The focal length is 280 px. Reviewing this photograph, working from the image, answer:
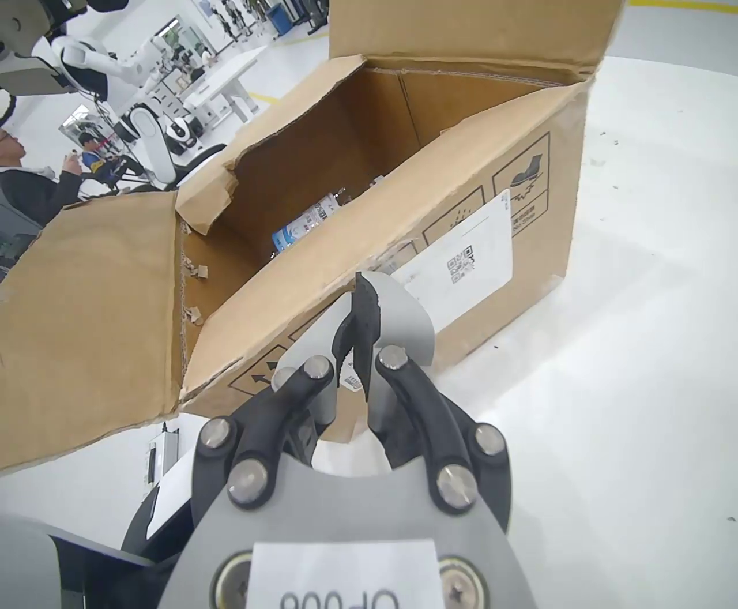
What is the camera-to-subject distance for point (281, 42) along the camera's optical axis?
14.913 ft

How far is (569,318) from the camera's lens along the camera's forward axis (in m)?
0.200

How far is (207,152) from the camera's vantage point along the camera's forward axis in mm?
1999

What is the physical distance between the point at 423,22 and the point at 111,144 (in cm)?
446.8

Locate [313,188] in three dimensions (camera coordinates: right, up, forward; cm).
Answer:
(-5.7, 13.6, 34.7)

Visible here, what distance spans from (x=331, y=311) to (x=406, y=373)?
0.146ft

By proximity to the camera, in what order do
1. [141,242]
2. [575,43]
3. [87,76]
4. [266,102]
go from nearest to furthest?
[575,43], [141,242], [87,76], [266,102]

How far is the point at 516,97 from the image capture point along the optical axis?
0.142 meters

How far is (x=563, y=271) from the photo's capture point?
208 mm

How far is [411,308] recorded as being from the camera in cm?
9.7

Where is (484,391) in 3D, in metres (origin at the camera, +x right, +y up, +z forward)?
(0.094, -0.071, 0.204)

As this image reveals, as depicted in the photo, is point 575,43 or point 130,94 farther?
point 130,94

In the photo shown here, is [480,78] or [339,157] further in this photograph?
[339,157]

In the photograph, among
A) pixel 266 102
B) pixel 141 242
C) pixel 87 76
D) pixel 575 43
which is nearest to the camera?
pixel 575 43

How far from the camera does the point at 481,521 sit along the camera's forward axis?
0.053 meters

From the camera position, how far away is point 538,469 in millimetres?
167

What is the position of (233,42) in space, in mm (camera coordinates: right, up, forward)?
(-2435, 4973, 5073)

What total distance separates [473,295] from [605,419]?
4.52 inches

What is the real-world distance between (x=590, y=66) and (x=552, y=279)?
14.1cm

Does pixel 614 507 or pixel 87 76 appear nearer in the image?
pixel 614 507

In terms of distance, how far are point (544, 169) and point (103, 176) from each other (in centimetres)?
432.3

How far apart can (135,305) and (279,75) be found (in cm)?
447.7

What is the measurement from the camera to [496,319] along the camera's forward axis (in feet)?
0.673
